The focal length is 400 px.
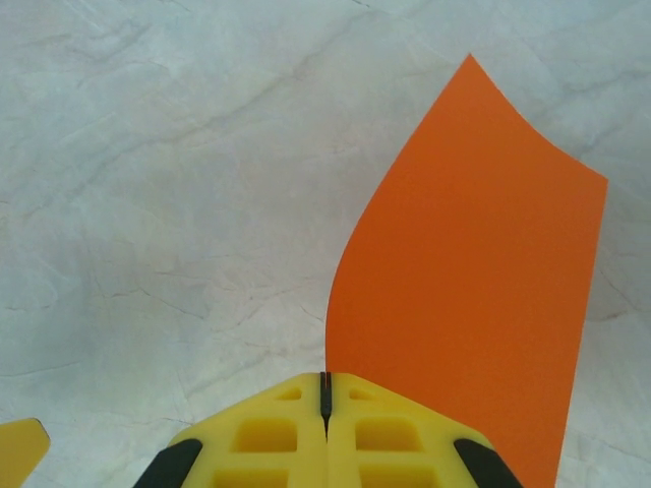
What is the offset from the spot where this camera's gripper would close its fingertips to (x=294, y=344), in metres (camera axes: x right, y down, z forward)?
(-0.017, 0.025, 0.151)

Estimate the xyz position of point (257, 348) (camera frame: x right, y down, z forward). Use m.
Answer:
(-0.039, 0.065, 0.251)

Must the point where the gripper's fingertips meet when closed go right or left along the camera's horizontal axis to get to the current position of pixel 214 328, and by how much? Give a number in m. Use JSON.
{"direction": "left", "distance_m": 0.072}

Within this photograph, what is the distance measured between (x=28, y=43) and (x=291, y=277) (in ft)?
1.278

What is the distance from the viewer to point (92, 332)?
297 mm

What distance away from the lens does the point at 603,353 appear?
0.627 ft

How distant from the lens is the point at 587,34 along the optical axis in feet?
0.738

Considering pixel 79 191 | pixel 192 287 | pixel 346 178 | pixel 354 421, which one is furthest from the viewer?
pixel 79 191

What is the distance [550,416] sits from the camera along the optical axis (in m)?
0.188

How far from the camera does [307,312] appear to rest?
0.245 meters

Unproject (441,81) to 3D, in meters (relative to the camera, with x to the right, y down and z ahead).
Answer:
(0.075, -0.102, 0.247)

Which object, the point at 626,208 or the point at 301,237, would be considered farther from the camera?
the point at 301,237

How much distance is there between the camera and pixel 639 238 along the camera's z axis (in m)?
0.196

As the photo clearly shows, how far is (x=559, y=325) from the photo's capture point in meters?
0.193

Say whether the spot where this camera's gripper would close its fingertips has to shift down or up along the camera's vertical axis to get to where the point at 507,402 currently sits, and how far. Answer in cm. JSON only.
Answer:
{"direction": "down", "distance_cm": 3.9}

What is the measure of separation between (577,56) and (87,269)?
1.191 feet

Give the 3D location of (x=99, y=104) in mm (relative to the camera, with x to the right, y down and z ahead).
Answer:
(-195, -124, 349)

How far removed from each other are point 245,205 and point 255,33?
14.0cm

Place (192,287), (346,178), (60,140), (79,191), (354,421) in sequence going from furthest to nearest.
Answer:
(60,140) > (79,191) > (192,287) > (346,178) > (354,421)

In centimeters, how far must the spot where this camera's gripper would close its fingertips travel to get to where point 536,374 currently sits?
14.3

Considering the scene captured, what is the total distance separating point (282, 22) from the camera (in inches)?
11.80

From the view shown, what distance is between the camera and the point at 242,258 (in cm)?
26.8

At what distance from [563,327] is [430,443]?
0.547ft

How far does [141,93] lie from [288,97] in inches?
5.48

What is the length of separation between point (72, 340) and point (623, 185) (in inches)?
14.69

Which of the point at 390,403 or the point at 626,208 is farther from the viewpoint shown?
the point at 626,208
